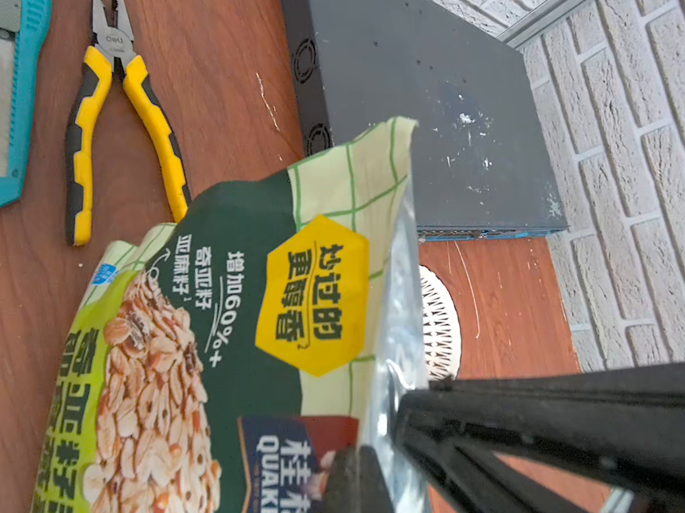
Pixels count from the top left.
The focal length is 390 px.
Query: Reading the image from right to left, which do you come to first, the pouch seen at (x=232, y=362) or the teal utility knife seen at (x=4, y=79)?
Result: The pouch.
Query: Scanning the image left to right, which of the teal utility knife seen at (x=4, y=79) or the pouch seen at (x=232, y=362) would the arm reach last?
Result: The pouch.
